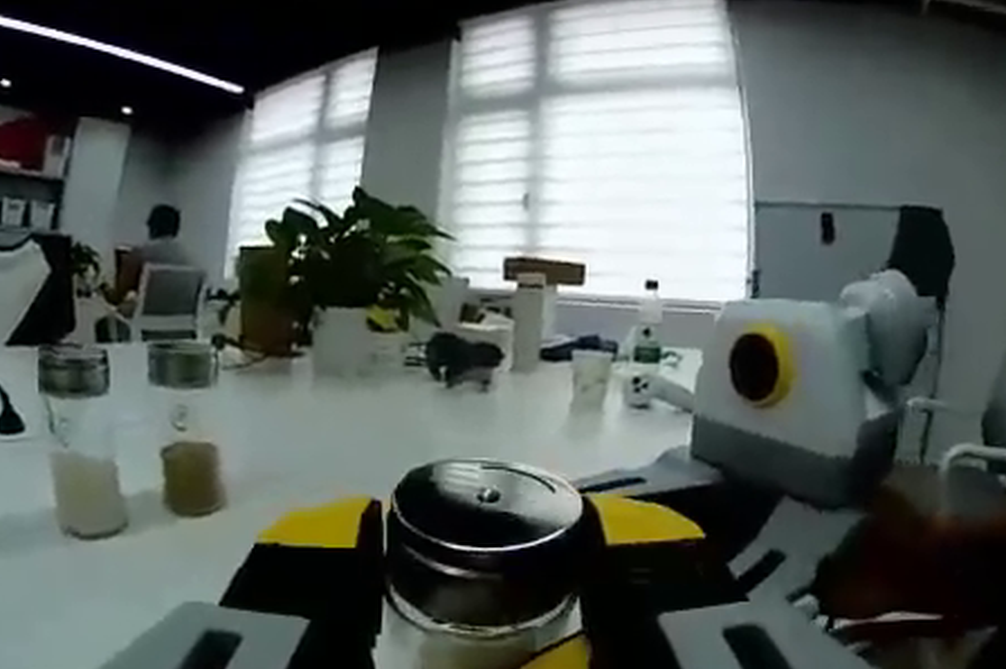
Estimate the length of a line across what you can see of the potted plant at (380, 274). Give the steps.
Real size ≈ 32.6 cm
Endpoints: (284, 298), (439, 260)
Size in pixels = sqrt((439 - 284)^2 + (298 - 260)^2) = 160 px
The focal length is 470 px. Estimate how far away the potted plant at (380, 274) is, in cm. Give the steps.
Depth = focal length * real size / size in pixels = 470 * 32.6 / 160 = 95.8 cm
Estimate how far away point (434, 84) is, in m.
2.780
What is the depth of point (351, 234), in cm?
88.7
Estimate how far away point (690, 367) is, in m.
1.143
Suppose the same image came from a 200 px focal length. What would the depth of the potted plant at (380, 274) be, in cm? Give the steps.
Depth = focal length * real size / size in pixels = 200 * 32.6 / 160 = 40.8 cm
